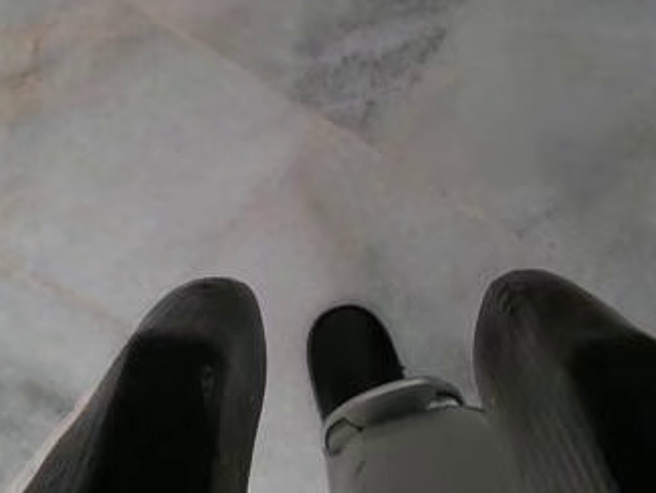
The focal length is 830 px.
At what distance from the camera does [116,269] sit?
68.3 cm

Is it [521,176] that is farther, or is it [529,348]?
[521,176]

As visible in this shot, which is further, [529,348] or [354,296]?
[354,296]

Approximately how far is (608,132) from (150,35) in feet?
1.30

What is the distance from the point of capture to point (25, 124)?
2.261 feet

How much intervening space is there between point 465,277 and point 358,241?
94mm

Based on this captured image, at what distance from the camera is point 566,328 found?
83mm

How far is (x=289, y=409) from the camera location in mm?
678

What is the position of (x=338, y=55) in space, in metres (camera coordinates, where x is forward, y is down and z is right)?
(0.695, -0.162, 0.008)

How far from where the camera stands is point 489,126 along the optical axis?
0.69 meters

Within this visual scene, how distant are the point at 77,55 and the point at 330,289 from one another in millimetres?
293

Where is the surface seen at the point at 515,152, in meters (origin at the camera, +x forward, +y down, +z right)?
(0.694, -0.079, 0.157)

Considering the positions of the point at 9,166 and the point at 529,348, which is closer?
the point at 529,348

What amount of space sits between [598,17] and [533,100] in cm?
9.1

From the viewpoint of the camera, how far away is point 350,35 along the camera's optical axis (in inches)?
27.40

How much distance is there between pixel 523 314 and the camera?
93 millimetres

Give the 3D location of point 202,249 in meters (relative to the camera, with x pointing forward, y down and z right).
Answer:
(0.685, 0.002, -0.106)

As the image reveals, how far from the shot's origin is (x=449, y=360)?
683 mm

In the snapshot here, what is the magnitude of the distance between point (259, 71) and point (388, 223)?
0.17 metres

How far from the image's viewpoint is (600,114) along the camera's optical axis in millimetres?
698

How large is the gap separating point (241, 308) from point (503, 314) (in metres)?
0.03
